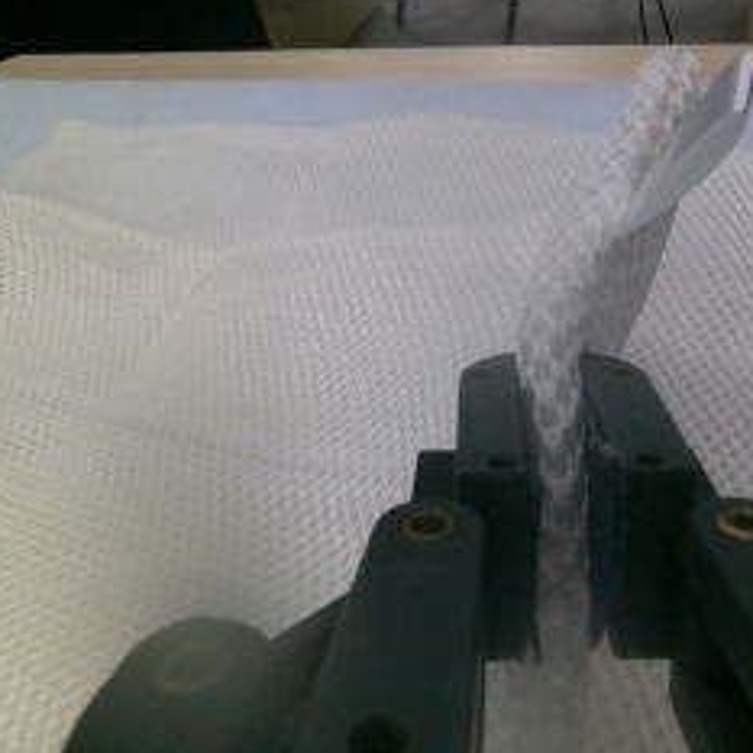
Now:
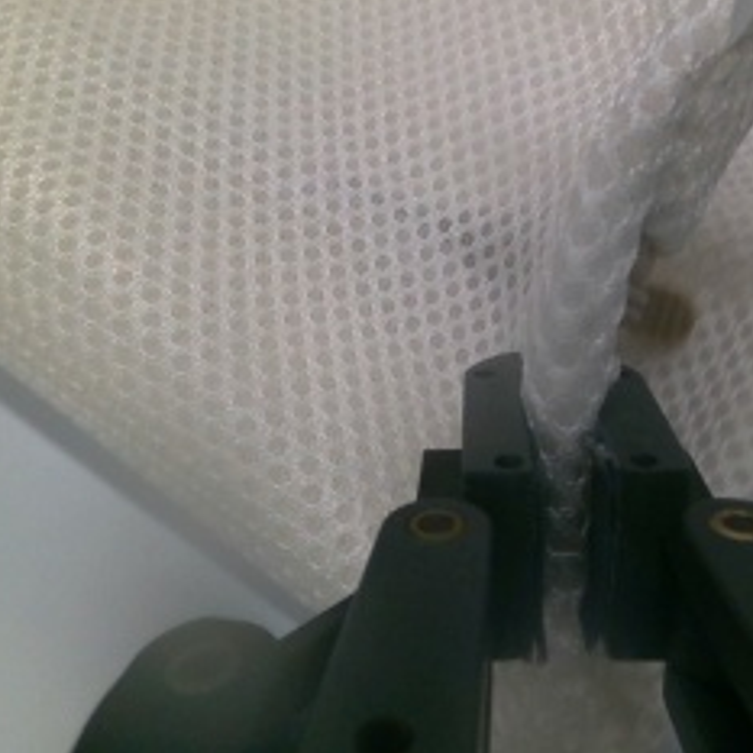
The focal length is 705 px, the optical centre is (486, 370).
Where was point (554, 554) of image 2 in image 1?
moved
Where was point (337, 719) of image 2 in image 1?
on the gripper
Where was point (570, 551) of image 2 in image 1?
moved
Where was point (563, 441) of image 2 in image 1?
moved
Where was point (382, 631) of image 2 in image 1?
on the gripper
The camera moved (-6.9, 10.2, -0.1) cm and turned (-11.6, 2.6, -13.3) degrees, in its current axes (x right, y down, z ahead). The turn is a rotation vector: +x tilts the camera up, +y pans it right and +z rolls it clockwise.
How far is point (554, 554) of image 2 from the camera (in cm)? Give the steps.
Match in image 1: it moved, so can't triangulate
Depth by eye ≈ 8.9 cm
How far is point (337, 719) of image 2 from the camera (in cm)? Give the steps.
Match in image 1: it moves with the camera, so can't triangulate
Depth by eye ≈ 4.8 cm
